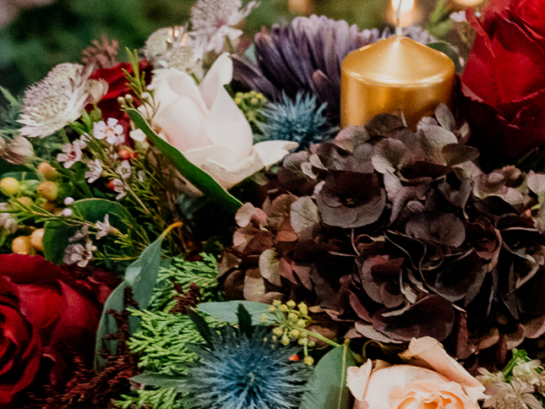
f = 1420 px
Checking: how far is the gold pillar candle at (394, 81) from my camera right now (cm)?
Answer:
70 cm from the camera.
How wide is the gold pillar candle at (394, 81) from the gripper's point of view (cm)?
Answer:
Maybe 6 cm.
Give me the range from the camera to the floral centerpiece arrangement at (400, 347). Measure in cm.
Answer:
65 cm or so.
